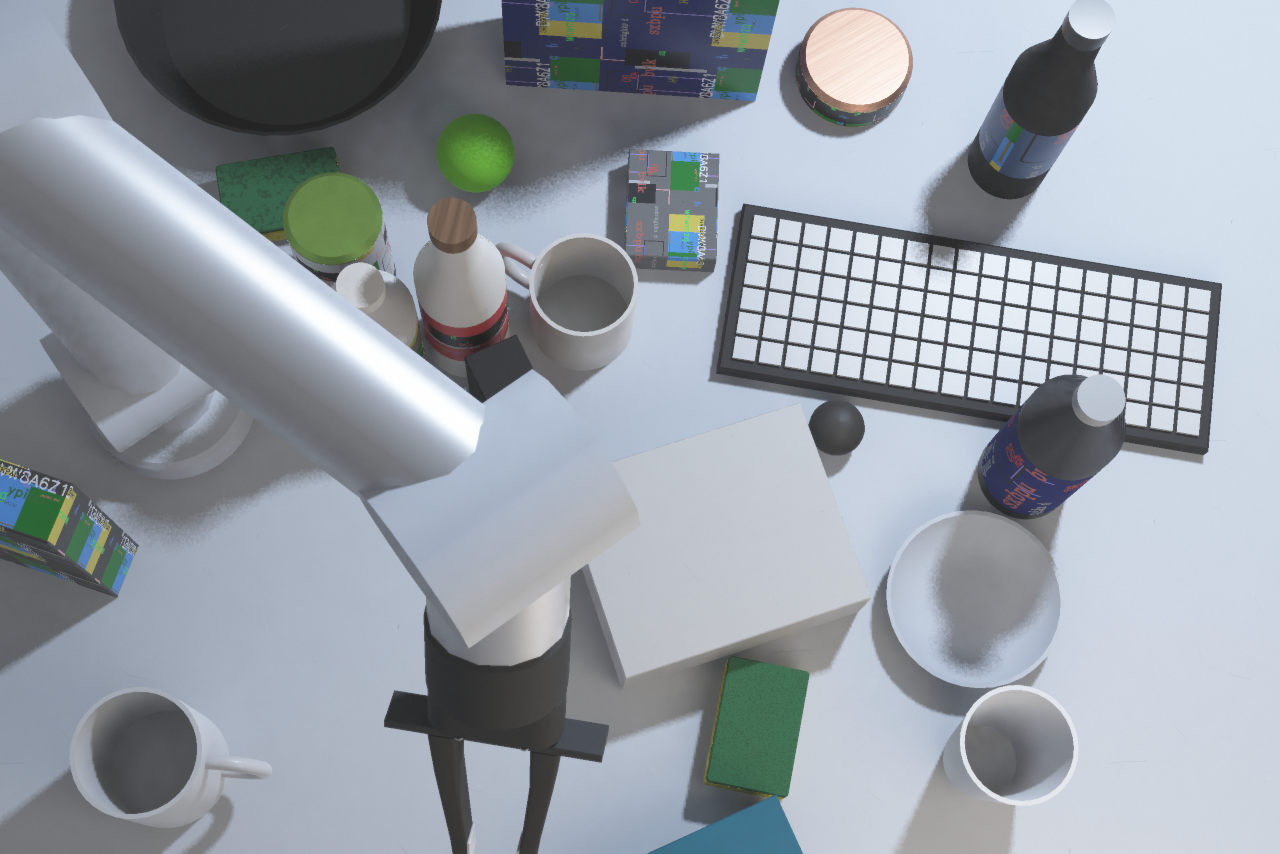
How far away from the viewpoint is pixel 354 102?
1.396 meters

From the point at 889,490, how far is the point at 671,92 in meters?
0.341

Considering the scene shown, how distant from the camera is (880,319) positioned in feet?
4.449

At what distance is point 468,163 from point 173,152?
0.746 ft

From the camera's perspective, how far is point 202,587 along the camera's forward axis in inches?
51.19

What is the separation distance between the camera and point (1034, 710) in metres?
1.224

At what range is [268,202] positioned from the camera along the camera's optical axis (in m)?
1.351

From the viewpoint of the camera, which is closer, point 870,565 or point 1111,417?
point 1111,417

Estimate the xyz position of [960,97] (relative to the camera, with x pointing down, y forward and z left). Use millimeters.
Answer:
(-250, 1424, -244)

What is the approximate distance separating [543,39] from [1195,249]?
50.9cm

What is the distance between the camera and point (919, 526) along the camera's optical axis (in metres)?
1.335

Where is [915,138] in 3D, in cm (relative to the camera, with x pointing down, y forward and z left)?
(-21.8, 141.3, -20.8)

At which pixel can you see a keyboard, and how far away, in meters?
[964, 323], 1.361 meters

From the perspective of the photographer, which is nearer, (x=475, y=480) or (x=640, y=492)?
(x=475, y=480)

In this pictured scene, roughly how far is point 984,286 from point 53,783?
0.739m

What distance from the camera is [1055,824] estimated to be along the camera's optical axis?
128.4cm

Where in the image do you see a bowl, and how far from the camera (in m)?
(975, 599), 1.318 m

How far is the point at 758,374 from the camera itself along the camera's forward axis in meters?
1.345

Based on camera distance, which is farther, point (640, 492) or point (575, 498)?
point (640, 492)
